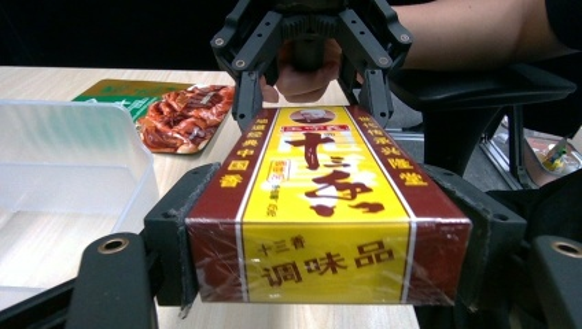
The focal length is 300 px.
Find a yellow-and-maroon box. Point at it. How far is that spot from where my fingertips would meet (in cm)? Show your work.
Where the fingertips would meet: at (316, 184), depth ≈ 11.4 cm
Yellow-and-maroon box: at (324, 222), depth ≈ 6.5 cm
Forward = object depth - fingertip depth = 6.5 - 11.4 = -4.9 cm
Right of the fingertips ≈ -0.2 cm
Down from the fingertips ≈ 0.5 cm
Distance = √(forward² + right² + down²) = √((-4.9)² + (-0.2)² + 0.5²) = 4.9 cm
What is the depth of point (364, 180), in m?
0.08
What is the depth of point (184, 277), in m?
0.07
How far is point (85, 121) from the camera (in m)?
0.25
